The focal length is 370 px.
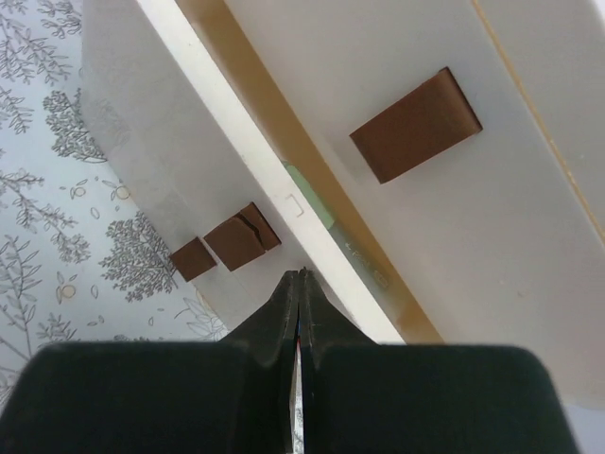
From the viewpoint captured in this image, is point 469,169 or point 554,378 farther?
point 554,378

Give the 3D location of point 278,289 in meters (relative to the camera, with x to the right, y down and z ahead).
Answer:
(-0.008, 0.019, 0.118)

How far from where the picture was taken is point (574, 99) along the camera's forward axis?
0.280 feet

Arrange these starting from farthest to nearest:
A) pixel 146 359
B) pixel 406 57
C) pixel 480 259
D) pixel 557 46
pixel 480 259
pixel 406 57
pixel 557 46
pixel 146 359

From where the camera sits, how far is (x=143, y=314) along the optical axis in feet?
0.805

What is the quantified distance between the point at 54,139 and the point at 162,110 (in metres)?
0.136

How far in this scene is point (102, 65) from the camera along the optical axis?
0.570 feet

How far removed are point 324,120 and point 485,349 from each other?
11.9 cm

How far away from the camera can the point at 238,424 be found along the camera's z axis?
0.116 ft

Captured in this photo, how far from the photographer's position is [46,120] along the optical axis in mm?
239

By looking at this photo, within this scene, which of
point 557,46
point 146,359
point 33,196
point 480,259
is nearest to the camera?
point 146,359

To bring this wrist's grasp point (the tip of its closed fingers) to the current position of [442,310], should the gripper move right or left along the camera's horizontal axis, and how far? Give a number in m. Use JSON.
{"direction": "right", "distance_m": 0.060}

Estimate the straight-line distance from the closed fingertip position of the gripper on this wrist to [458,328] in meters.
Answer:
0.071

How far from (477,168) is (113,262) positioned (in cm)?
22.4

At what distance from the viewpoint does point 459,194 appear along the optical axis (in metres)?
0.119

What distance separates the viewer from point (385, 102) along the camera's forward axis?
119mm

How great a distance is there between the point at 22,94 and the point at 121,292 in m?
0.142

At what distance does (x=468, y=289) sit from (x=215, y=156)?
0.355 ft

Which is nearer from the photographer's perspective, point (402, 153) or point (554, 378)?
point (402, 153)

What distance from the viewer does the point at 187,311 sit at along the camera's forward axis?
26.0 centimetres

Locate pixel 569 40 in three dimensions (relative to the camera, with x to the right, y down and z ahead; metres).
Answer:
(0.058, -0.042, 0.080)

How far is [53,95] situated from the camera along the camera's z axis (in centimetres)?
24.5

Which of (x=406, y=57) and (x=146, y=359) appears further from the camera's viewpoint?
(x=406, y=57)

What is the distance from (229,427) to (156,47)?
13.5cm

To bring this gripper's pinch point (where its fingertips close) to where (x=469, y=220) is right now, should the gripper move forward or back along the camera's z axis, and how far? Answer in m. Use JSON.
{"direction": "back", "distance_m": 0.027}

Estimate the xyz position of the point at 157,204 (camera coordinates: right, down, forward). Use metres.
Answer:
(-0.088, -0.016, 0.223)

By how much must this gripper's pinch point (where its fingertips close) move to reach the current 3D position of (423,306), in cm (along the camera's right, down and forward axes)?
(5.4, 1.4, 1.2)
